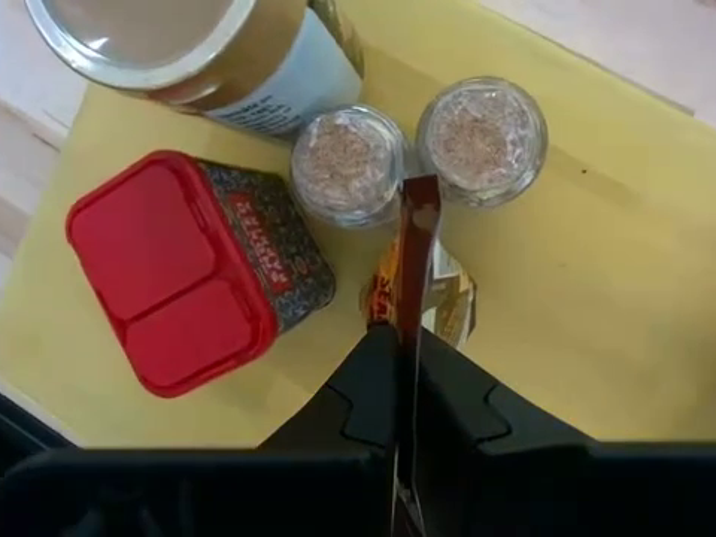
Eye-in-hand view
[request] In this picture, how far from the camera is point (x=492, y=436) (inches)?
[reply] 2.4
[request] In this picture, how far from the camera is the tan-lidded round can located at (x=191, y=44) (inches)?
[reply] 3.9
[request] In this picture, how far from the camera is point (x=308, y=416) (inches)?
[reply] 2.6
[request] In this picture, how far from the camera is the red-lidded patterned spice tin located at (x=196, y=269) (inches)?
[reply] 5.3
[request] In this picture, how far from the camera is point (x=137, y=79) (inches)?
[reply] 4.0
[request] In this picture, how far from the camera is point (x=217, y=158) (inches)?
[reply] 8.6
